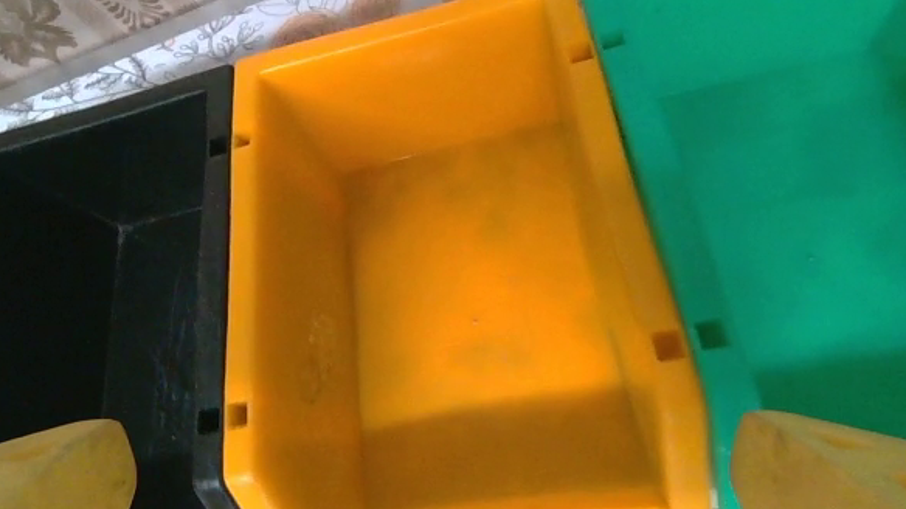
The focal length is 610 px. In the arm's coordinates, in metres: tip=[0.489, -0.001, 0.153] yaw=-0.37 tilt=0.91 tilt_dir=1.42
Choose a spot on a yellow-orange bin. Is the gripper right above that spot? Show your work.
Yellow-orange bin: at (469, 309)
Going straight down, the gripper lands at: (537, 473)
Error right in the image ≈ -0.021 m
Error up in the image ≈ 0.060 m
Image right, in the arm's axes = (cos(yaw), sin(yaw)) = (cos(-0.37), sin(-0.37)) = (0.932, -0.362)
Image up, in the arm's axes = (-sin(yaw), cos(yaw)) = (0.362, 0.932)
Move = error right × image right + error up × image up = -0.021 × (0.932, -0.362) + 0.060 × (0.362, 0.932) = (0.002, 0.064) m
Goal = tip + move = (0.489, -0.001) + (0.002, 0.064) = (0.491, 0.063) m
Length of the move = √(0.002² + 0.064²) = 0.064 m
Lined up (within 0.02 m)? 0.064 ≥ 0.02, so no
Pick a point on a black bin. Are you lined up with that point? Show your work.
Black bin: at (64, 244)
Going straight down, the gripper lands at: (537, 473)
Error right in the image ≈ -0.193 m
Error up in the image ≈ 0.097 m
Image right, in the arm's axes = (cos(yaw), sin(yaw)) = (cos(-0.37), sin(-0.37)) = (0.932, -0.362)
Image up, in the arm's axes = (-sin(yaw), cos(yaw)) = (0.362, 0.932)
Move = error right × image right + error up × image up = -0.193 × (0.932, -0.362) + 0.097 × (0.362, 0.932) = (-0.145, 0.160) m
Goal = tip + move = (0.489, -0.001) + (-0.145, 0.160) = (0.344, 0.159) m
Length of the move = √((-0.145)² + 0.160²) = 0.216 m
Lined up (within 0.02 m)? 0.216 ≥ 0.02, so no
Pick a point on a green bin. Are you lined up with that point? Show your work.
Green bin: at (793, 151)
Going straight down, the gripper lands at: (537, 473)
Error right in the image ≈ 0.108 m
Error up in the image ≈ 0.109 m
Image right, in the arm's axes = (cos(yaw), sin(yaw)) = (cos(-0.37), sin(-0.37)) = (0.932, -0.362)
Image up, in the arm's axes = (-sin(yaw), cos(yaw)) = (0.362, 0.932)
Move = error right × image right + error up × image up = 0.108 × (0.932, -0.362) + 0.109 × (0.362, 0.932) = (0.140, 0.062) m
Goal = tip + move = (0.489, -0.001) + (0.140, 0.062) = (0.629, 0.061) m
Length of the move = √(0.140² + 0.062²) = 0.153 m
Lined up (within 0.02 m)? 0.153 ≥ 0.02, so no
